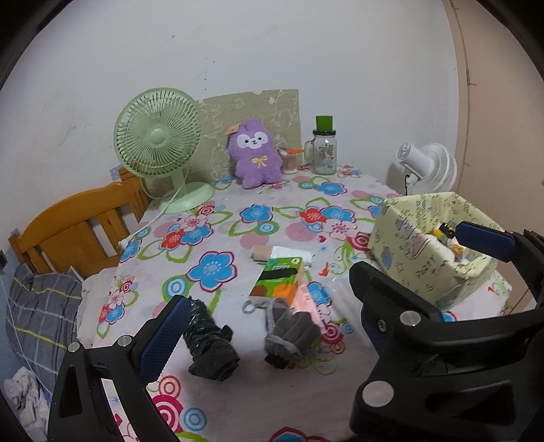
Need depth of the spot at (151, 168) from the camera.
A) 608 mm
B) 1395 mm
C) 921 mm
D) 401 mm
D) 401 mm
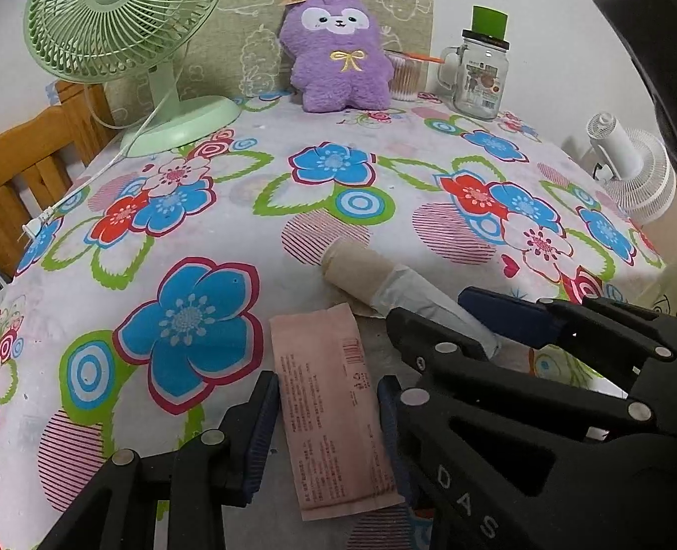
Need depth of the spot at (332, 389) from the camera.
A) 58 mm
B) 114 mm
B) 114 mm
